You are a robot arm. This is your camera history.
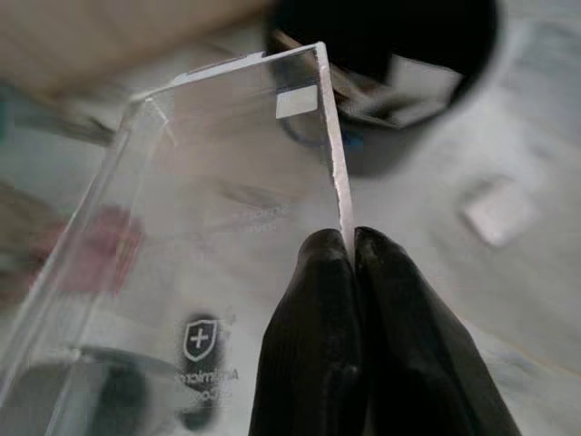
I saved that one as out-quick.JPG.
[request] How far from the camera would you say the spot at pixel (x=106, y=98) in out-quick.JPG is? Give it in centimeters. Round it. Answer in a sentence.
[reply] It's roughly 85 cm from the lens.
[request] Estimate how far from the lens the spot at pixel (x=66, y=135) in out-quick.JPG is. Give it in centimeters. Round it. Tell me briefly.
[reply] Close to 85 cm.
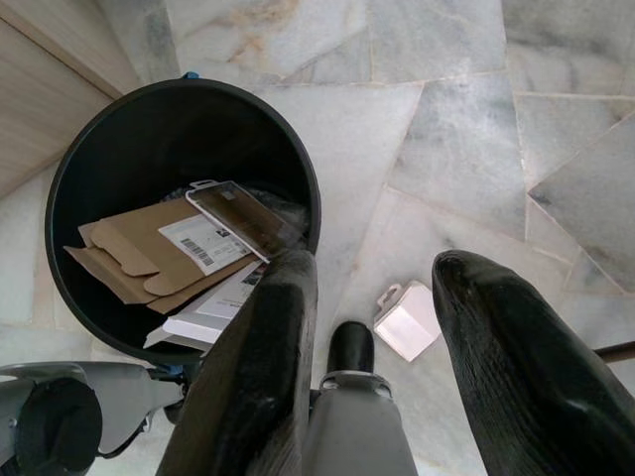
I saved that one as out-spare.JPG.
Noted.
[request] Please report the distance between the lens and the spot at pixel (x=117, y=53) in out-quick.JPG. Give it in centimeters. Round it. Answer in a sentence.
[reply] That's 76 cm.
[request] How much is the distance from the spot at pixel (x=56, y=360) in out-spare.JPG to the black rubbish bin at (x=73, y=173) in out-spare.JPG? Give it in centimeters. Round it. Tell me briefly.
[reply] Close to 42 cm.
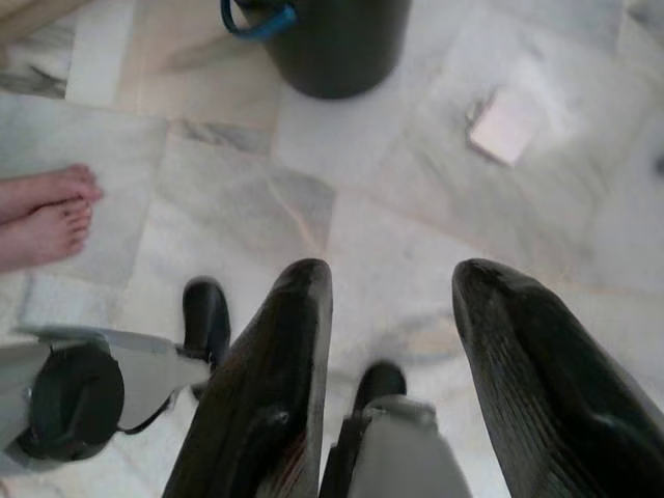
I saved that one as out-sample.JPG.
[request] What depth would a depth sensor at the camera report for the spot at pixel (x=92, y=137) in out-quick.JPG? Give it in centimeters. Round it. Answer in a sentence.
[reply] Its depth is about 84 cm.
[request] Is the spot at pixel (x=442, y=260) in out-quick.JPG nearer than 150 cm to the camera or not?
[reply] yep
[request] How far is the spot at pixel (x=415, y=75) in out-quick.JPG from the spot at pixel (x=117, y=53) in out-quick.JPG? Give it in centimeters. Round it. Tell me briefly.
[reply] About 64 cm, straight-line.
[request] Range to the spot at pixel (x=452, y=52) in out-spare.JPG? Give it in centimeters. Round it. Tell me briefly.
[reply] 67 cm from the camera.
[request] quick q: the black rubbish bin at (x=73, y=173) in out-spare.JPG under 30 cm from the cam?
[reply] nope
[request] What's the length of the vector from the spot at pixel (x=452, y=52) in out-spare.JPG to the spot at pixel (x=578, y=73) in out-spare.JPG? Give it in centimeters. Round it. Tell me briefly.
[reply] Roughly 20 cm in a straight line.
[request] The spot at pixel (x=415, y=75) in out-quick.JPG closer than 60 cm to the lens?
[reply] yep
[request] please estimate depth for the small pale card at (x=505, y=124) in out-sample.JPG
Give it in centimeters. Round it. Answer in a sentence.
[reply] The depth is 70 cm.
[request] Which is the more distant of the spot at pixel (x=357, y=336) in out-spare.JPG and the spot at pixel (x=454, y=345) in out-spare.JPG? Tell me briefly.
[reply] Farther: the spot at pixel (x=357, y=336) in out-spare.JPG
